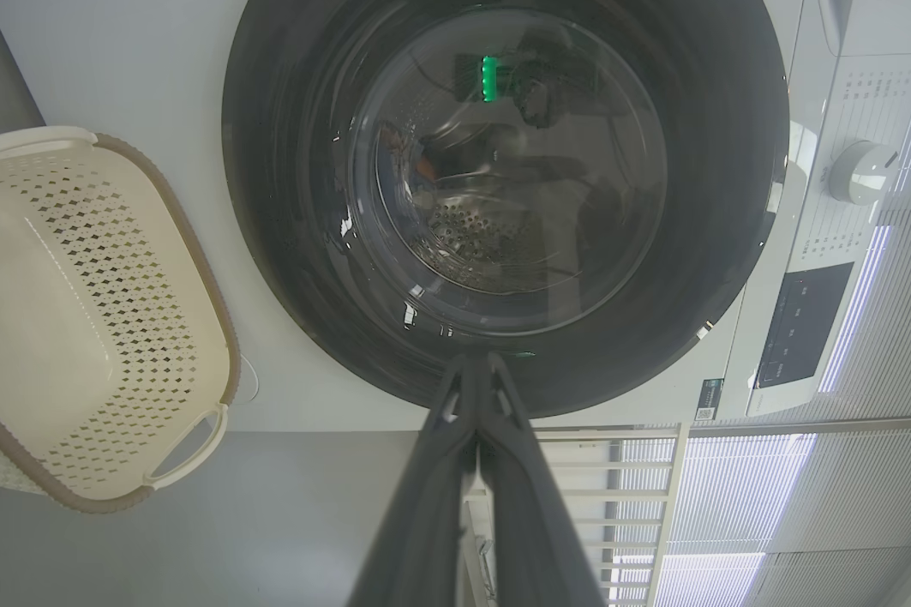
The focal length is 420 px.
With fingers that open to 1.5 inches, is the knob too wide for the gripper to close around it? True or false?
Answer: true
The knob is the goal: which vertical direction on screen gets the white washing machine at <730, 352> there?
Answer: up
Going by the image alone, is the white washing machine at <730, 352> on the right or the left of the knob?
Answer: left
